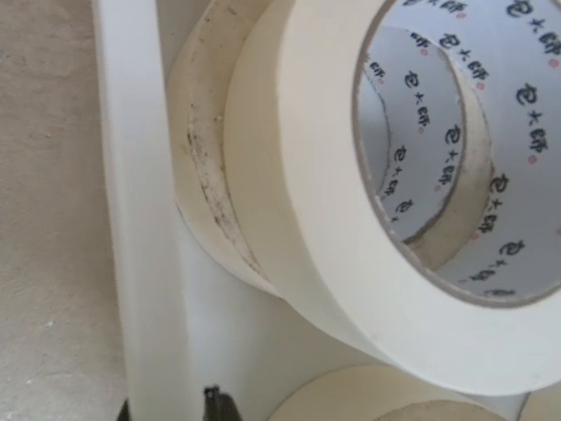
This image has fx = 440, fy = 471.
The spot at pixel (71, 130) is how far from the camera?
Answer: Estimated at 14.8 centimetres.
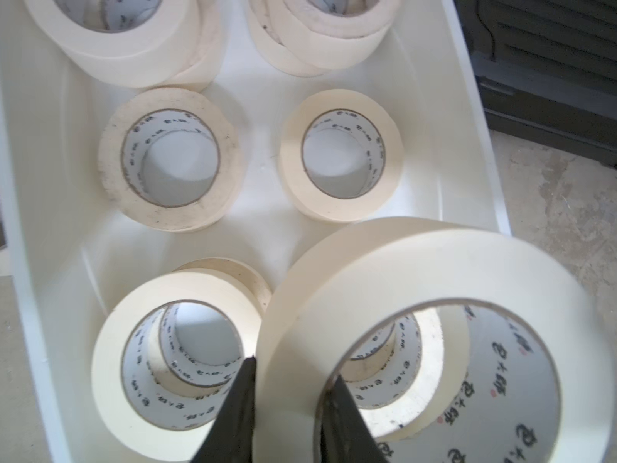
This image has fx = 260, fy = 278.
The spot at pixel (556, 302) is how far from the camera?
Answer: Estimated at 8.0 centimetres.
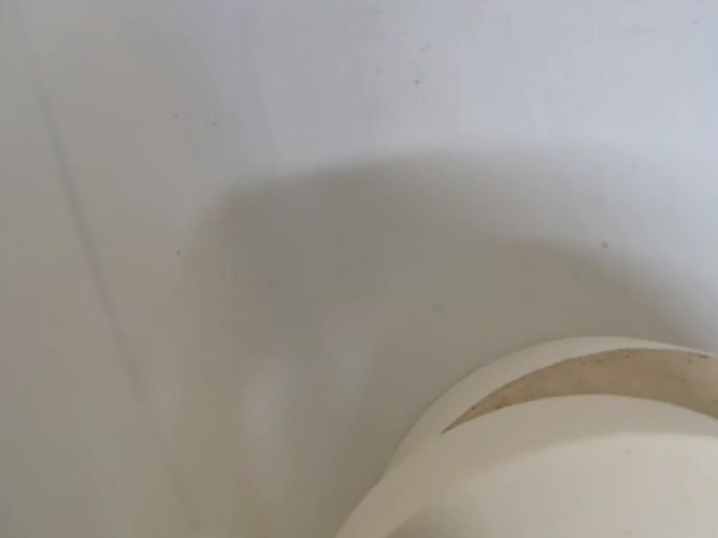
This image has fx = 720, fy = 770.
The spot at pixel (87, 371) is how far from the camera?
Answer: Estimated at 11.8 centimetres.
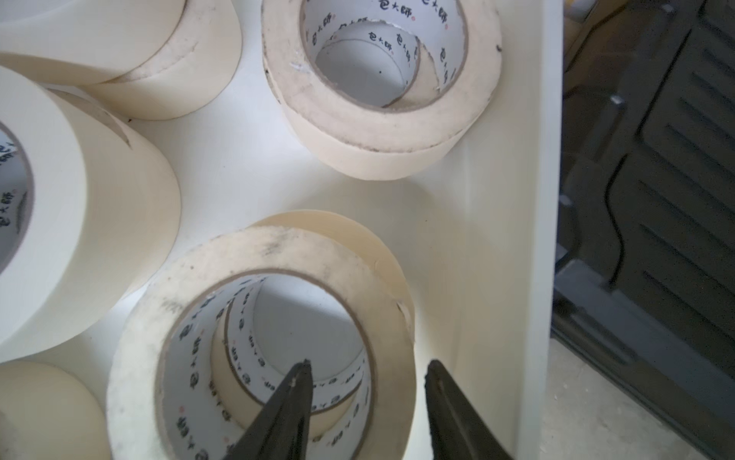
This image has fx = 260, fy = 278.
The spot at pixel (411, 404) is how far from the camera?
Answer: Estimated at 9.4 centimetres.
